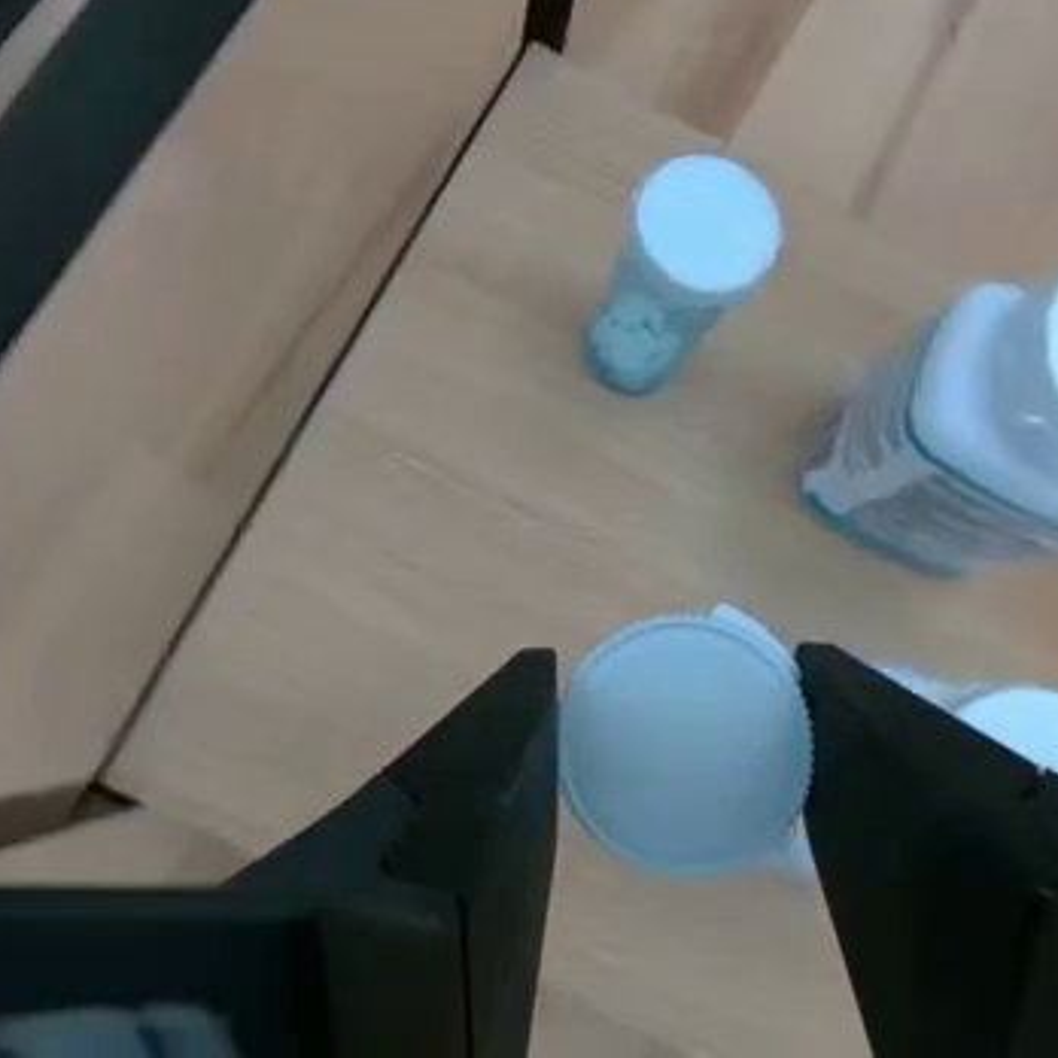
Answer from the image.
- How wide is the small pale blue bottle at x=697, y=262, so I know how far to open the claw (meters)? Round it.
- 0.02 m
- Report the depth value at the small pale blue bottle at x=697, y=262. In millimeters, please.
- 169 mm
